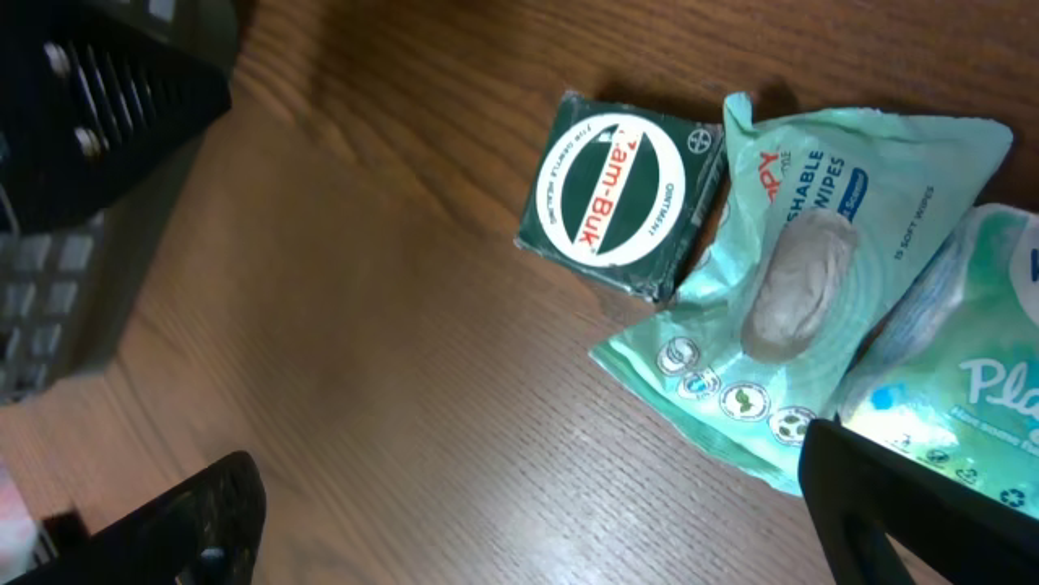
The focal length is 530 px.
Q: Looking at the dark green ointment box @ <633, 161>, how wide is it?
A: around 2.5 in
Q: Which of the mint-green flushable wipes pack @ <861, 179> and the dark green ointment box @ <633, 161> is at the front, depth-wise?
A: the mint-green flushable wipes pack
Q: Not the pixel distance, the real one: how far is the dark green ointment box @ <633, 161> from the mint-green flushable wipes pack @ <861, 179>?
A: around 2.8 in
